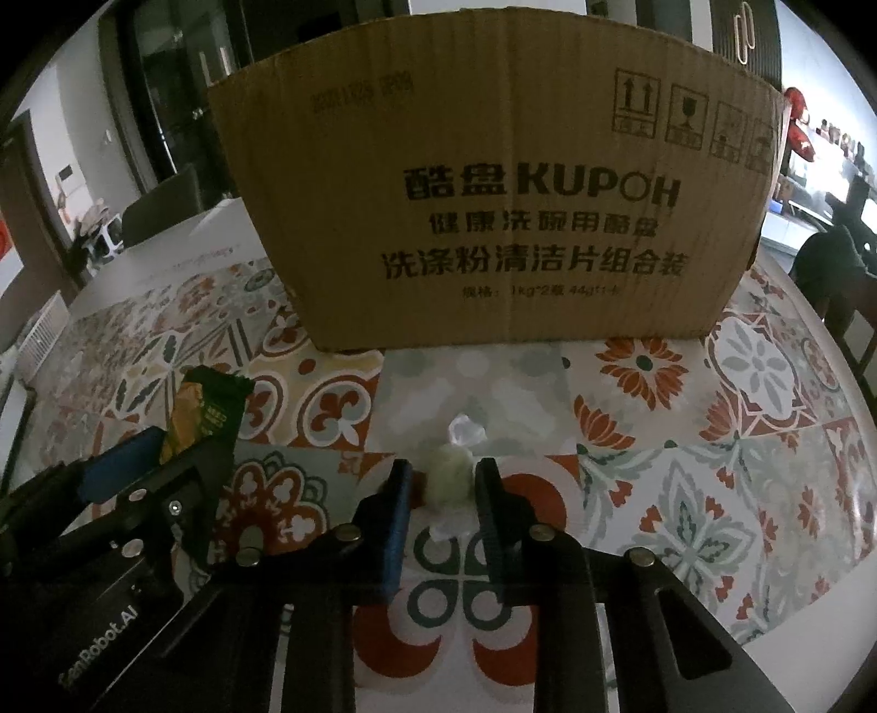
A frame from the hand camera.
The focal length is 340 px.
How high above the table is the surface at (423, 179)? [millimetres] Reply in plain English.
It's 91 millimeters up.
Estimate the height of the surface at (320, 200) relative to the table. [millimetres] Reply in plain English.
It's 90 millimeters up.
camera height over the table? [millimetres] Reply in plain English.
The camera is at 127 millimeters.
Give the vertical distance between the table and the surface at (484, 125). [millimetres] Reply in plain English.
Its height is 109 millimeters.
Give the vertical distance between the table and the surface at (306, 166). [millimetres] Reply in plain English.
It's 105 millimeters up.
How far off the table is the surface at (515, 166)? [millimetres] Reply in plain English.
It's 94 millimeters up.
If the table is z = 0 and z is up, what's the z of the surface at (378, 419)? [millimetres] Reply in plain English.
It's 0 millimeters up.
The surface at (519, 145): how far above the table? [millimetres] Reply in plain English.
Its height is 101 millimeters.
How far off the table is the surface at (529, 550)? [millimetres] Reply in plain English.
It's 41 millimeters up.
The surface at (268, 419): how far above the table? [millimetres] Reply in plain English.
Its height is 0 millimeters.
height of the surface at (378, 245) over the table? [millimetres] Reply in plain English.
It's 66 millimeters up.
